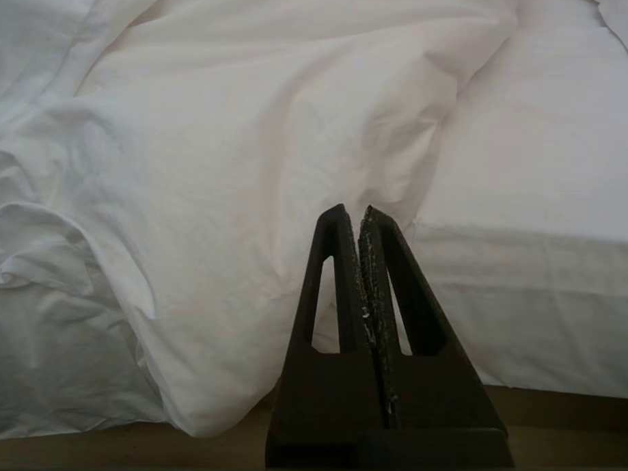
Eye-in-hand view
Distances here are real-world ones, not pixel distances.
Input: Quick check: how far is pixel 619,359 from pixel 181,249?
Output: 448 millimeters
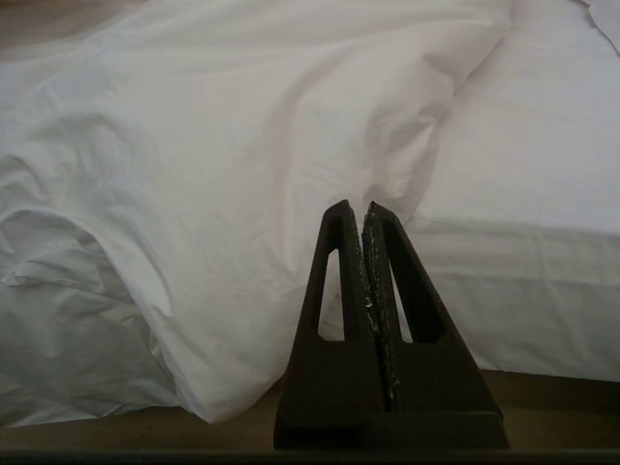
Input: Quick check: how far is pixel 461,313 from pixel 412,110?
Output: 216 millimeters
